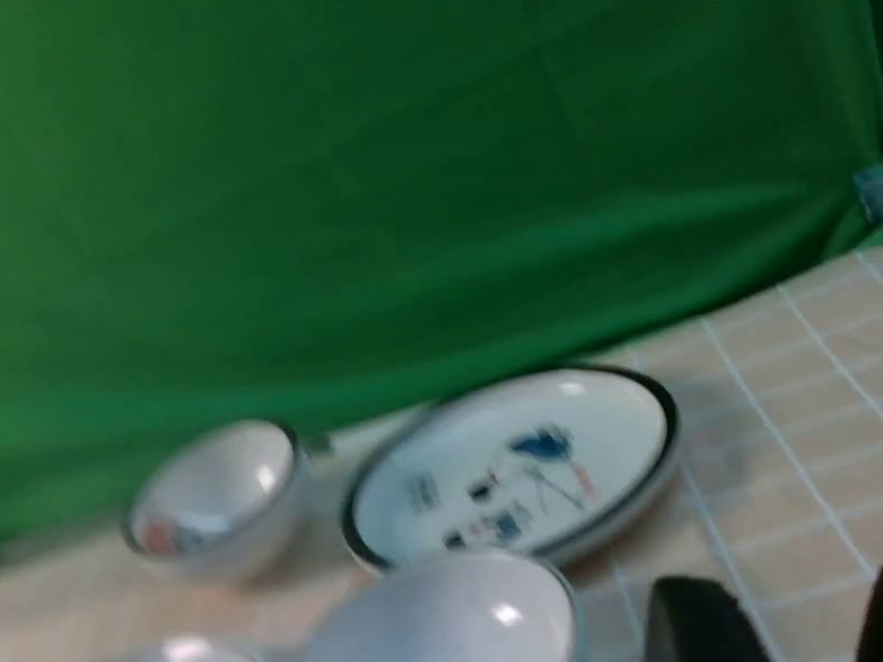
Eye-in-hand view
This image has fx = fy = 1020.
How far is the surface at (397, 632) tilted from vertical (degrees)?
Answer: 37°
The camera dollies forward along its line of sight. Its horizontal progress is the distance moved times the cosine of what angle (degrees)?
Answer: 20°
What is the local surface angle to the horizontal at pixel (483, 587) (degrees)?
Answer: 55°
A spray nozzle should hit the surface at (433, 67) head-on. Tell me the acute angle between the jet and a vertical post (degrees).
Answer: 89°
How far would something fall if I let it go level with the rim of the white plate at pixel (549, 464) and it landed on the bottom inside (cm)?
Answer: 1.8 centimeters
